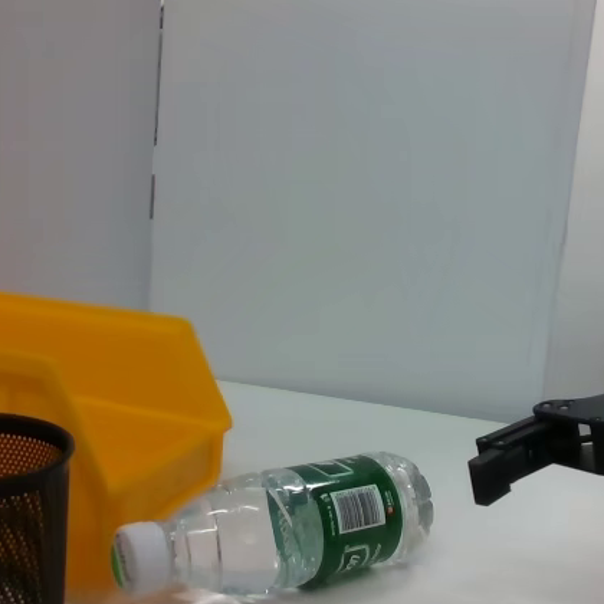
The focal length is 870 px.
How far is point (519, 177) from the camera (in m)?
0.793
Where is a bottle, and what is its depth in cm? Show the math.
Location: (299, 527)
Endpoints: (261, 473), (281, 588)
Size in the image = √((281 − 261)² + (588 − 473)²) = 117 px
Physical size ≈ 5.8 cm
Distance = focal length × physical size ÷ size in the image = 870 × 5.8 ÷ 117 = 43.1 cm
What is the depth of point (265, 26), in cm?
83.7
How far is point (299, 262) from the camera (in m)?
0.859
